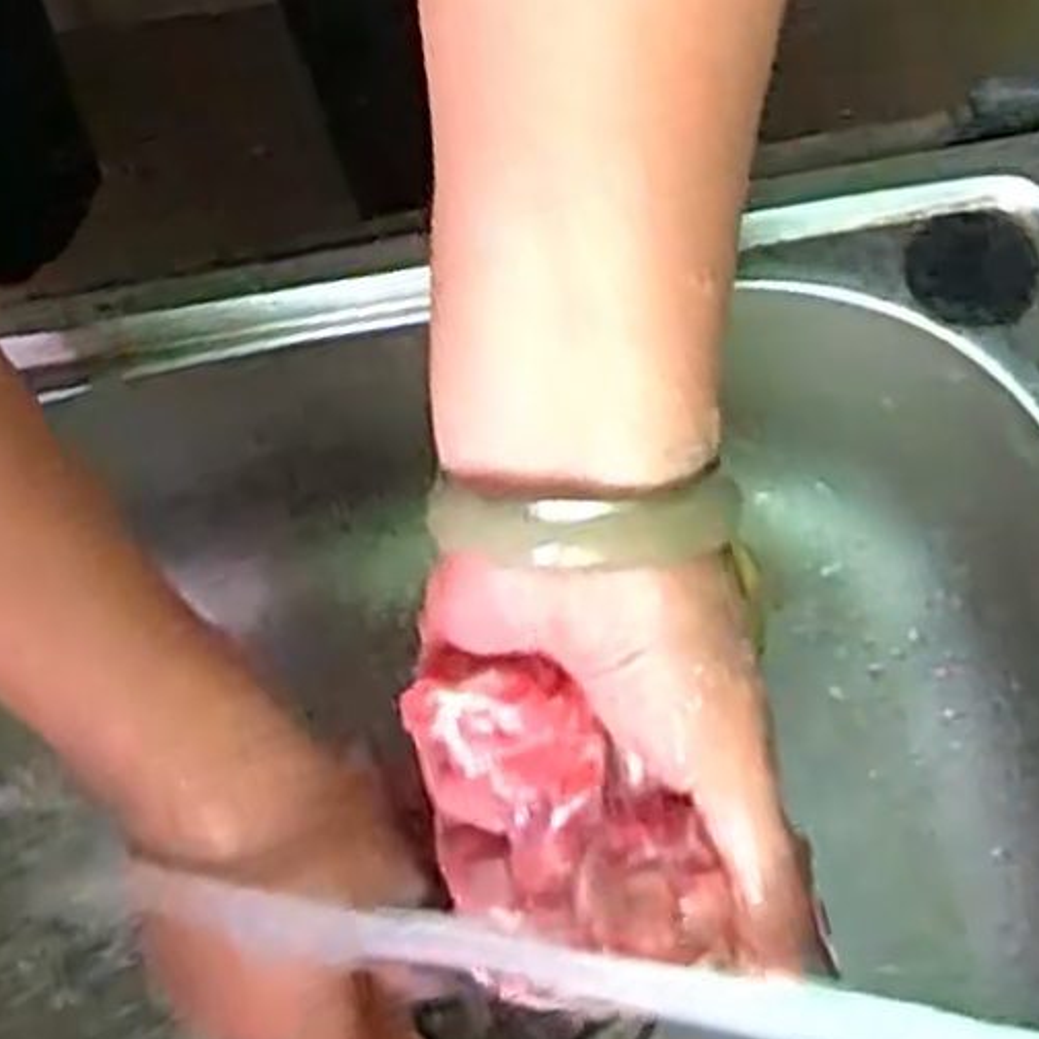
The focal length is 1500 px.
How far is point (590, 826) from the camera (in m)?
0.33
